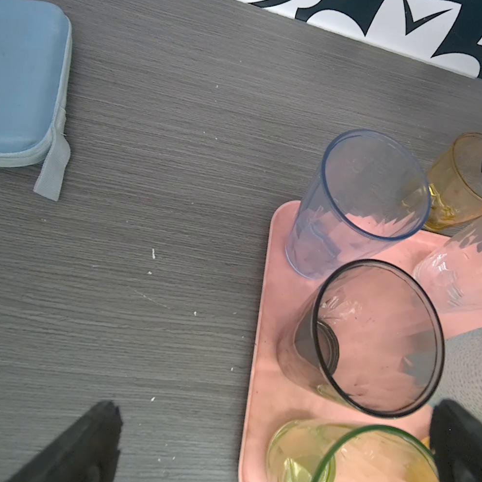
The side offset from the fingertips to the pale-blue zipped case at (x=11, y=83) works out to 24 cm left.
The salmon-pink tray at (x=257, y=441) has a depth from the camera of 28 cm.
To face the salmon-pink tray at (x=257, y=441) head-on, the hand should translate 1 cm left and 18 cm down.
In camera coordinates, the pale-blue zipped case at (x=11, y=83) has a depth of 30 cm.
